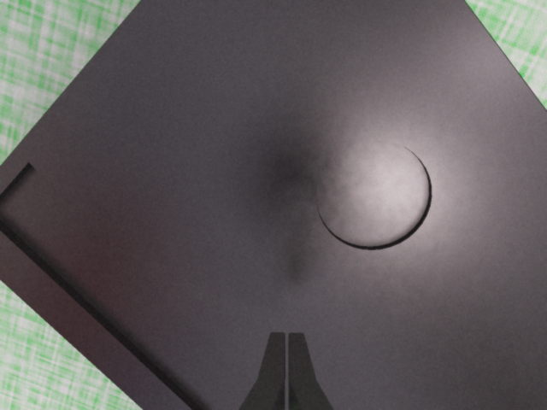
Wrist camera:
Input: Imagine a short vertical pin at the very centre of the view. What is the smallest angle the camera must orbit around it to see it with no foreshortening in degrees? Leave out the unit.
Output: 74
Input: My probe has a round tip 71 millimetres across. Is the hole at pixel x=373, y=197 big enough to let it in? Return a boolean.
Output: False
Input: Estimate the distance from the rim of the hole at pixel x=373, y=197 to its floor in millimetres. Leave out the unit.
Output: 3
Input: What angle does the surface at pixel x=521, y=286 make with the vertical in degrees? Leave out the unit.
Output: 90
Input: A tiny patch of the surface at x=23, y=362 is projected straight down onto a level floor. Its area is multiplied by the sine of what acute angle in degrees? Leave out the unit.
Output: 90
